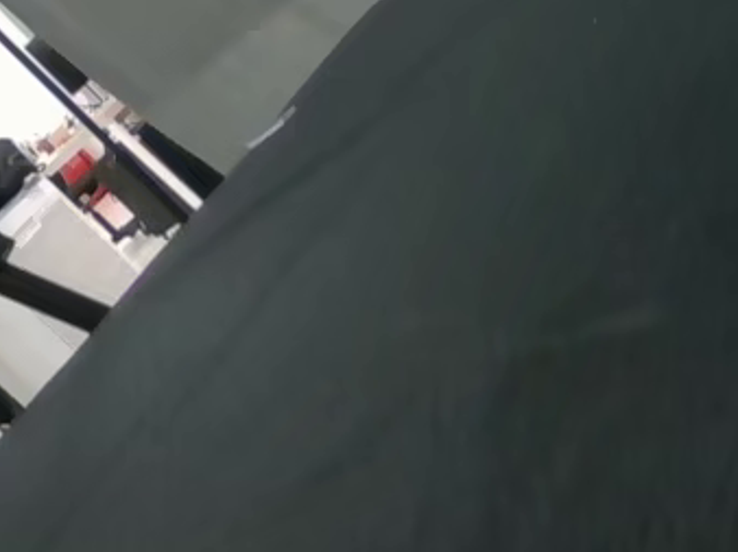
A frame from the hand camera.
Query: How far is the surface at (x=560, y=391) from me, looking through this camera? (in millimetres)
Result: 233
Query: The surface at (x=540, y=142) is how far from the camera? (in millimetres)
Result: 362
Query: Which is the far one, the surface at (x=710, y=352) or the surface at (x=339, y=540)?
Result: surface at (x=339, y=540)
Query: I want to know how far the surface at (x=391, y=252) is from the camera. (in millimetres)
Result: 391
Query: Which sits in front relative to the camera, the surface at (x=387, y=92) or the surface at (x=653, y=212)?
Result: surface at (x=653, y=212)
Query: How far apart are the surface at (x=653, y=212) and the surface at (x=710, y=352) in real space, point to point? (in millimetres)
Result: 64
